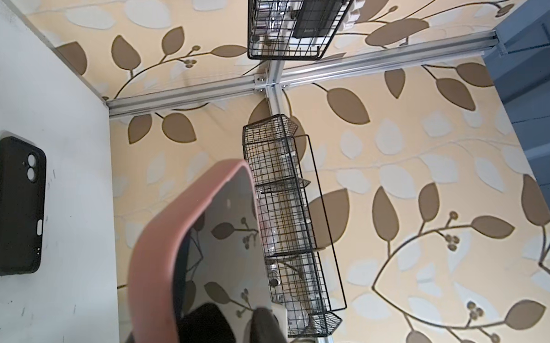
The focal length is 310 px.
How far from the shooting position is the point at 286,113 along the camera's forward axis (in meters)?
0.782

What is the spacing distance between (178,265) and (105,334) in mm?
584

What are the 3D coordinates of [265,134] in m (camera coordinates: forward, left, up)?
(0.723, 0.028, 0.080)

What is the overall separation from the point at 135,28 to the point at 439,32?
687 millimetres

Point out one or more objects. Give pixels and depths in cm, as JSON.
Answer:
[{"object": "empty black case", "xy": [17, 204], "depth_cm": 31.7}]

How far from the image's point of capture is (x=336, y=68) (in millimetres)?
798

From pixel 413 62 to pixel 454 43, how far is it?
0.318 ft

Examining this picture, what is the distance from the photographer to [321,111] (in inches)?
31.25

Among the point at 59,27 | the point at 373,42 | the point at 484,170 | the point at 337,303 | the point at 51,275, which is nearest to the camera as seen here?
the point at 51,275

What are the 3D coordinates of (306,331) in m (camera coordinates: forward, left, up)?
(0.542, -0.043, -0.243)

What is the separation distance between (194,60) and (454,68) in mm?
645

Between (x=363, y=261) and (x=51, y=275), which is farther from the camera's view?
(x=363, y=261)

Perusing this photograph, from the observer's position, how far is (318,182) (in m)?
0.752

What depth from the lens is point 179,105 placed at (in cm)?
75.6

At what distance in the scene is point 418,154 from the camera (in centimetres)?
80.1

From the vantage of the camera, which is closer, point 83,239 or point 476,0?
point 83,239

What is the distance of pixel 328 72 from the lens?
0.798 m

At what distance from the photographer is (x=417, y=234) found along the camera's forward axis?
760mm
